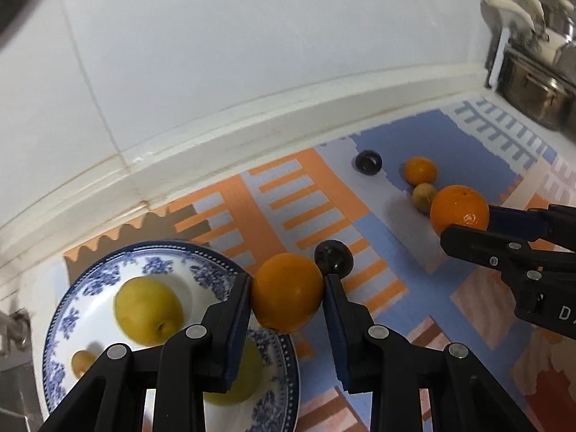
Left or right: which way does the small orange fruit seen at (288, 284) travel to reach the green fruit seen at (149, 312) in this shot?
left
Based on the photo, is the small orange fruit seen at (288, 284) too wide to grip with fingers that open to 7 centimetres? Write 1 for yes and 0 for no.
0
